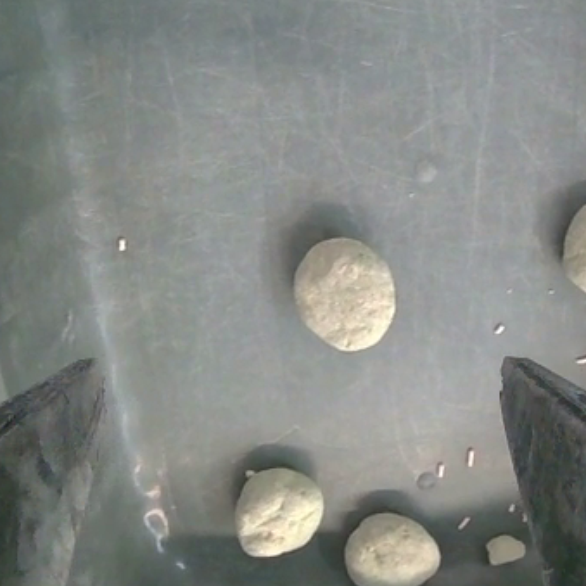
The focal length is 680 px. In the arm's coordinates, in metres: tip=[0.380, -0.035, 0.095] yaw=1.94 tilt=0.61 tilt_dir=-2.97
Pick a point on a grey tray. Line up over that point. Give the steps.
Grey tray: at (223, 73)
Going straight down, the gripper lands at: (271, 283)
Error right in the image ≈ -0.013 m
Error up in the image ≈ 0.066 m
Image right, in the arm's axes = (cos(yaw), sin(yaw)) = (cos(1.94), sin(1.94)) = (-0.361, 0.933)
Image up, in the arm's axes = (-sin(yaw), cos(yaw)) = (-0.933, -0.361)
Move = error right × image right + error up × image up = -0.013 × (-0.361, 0.933) + 0.066 × (-0.933, -0.361) = (-0.057, -0.036) m
New position = tip + move = (0.380, -0.035) + (-0.057, -0.036) = (0.323, -0.071) m
Length of the move = √((-0.057)² + (-0.036)²) = 0.067 m
Lined up already (within 0.02 m)? 0.067 ≥ 0.02, so no
